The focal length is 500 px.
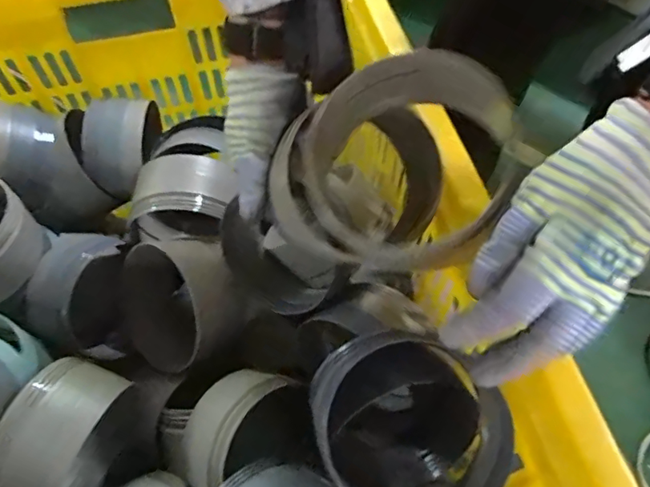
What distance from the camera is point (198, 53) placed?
0.650m

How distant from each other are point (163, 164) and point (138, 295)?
0.150 metres

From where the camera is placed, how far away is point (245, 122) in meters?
0.386

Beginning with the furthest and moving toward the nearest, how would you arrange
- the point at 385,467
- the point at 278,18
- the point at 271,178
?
1. the point at 385,467
2. the point at 271,178
3. the point at 278,18

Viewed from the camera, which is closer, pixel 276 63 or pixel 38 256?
pixel 276 63

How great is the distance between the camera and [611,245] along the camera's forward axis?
0.830 feet

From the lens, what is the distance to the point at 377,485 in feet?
1.534

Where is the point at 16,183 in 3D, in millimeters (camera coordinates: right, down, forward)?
(-364, -71, 580)

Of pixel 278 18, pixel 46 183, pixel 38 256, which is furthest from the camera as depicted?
pixel 46 183

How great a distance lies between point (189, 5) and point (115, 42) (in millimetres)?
105

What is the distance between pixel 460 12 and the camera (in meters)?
0.521

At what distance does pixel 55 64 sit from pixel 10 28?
0.060m

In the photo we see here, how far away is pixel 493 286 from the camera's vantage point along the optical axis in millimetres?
275

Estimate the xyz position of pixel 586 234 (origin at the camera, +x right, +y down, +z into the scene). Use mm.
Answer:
(129, -5, 249)

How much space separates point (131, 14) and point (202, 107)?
162 mm

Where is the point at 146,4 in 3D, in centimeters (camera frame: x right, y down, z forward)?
(-21.4, -28.6, 58.9)

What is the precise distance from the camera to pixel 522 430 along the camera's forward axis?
1.126 feet

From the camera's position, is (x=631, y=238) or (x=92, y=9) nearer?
(x=631, y=238)

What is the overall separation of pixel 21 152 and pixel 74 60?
0.451 feet

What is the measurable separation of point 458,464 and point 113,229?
52.7 centimetres

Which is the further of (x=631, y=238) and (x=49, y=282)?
(x=49, y=282)

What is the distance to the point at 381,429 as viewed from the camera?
500 millimetres

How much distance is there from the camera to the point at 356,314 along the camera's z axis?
0.463 m
